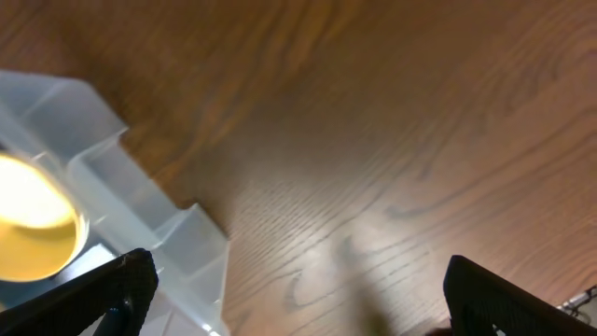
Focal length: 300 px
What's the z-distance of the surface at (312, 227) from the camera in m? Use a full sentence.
Seen from the camera, the surface at (312, 227) lies at a depth of 0.345 m.
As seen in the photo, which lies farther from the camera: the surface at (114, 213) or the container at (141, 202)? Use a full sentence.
Measured from the camera, the farther of the surface at (114, 213) and the container at (141, 202) is the container at (141, 202).
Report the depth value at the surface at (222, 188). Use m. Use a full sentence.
Looking through the camera, the surface at (222, 188) is about 0.328 m away.
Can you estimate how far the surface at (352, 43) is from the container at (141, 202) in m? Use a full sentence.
The Euclidean distance from the container at (141, 202) to the surface at (352, 43) measures 0.273 m.
